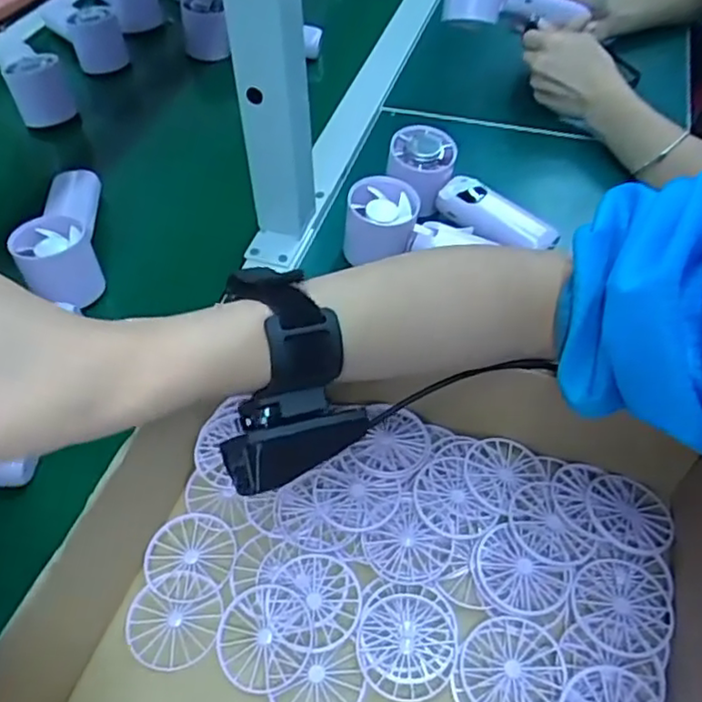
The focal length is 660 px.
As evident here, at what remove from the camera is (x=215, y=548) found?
0.376 m

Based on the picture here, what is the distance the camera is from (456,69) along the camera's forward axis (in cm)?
68.1

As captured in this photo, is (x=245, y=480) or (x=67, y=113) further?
(x=67, y=113)

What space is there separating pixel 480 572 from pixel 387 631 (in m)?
0.059

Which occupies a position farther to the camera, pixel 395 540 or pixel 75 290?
pixel 75 290

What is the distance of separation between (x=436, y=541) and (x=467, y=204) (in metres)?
0.266

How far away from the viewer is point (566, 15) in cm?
66.5

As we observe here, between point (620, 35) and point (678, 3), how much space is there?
0.226 feet

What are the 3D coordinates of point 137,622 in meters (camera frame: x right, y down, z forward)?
(-0.114, 0.145, 0.352)

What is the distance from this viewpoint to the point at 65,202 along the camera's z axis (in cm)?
57.4

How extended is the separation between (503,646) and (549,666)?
0.078 ft

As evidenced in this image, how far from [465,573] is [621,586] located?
83mm

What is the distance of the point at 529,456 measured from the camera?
403 mm

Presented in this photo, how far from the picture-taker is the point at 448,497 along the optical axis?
38.1 centimetres

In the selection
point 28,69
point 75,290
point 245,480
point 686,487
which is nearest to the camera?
point 245,480

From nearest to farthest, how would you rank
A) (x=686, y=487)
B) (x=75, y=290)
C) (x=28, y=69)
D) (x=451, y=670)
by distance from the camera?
(x=451, y=670) → (x=686, y=487) → (x=75, y=290) → (x=28, y=69)

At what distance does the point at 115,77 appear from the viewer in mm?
746

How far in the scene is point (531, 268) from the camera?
0.339 meters

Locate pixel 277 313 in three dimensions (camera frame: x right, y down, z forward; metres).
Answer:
(-0.032, -0.016, 0.284)

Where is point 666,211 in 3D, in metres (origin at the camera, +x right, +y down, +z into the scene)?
(0.143, -0.063, 0.298)

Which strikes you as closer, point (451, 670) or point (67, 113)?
point (451, 670)

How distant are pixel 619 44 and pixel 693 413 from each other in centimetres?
62.1

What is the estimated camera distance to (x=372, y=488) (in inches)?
15.19
